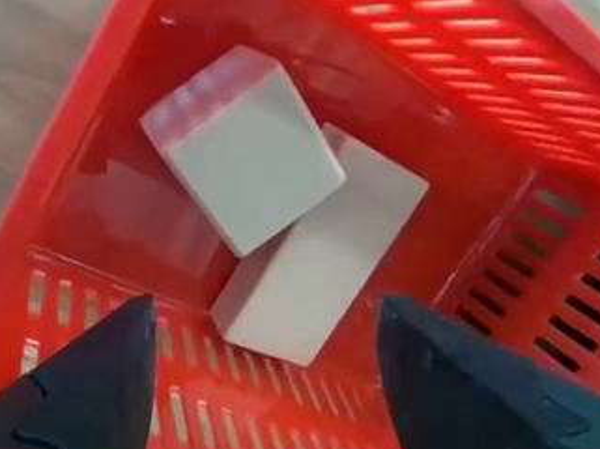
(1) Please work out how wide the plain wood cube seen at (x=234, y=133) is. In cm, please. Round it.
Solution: 3
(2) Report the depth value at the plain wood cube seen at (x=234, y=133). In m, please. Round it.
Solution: 0.12
